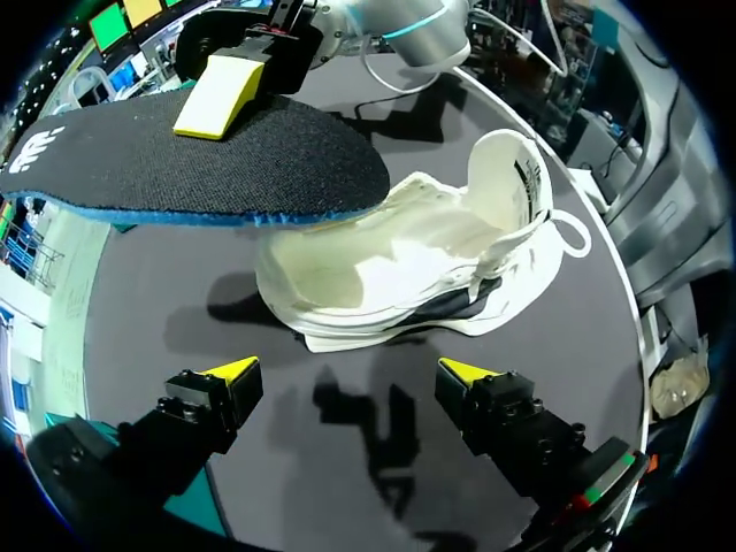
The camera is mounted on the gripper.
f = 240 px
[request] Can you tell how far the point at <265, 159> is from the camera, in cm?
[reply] I'd estimate 7.1 centimeters.
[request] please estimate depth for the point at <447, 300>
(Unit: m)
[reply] About 0.157 meters from the camera.
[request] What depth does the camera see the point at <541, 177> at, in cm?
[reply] About 7.8 centimeters.
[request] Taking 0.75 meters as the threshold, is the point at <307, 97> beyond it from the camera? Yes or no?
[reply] no
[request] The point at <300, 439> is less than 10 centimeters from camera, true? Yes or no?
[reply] no
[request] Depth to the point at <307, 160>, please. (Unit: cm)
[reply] Looks like 8.0 centimeters.
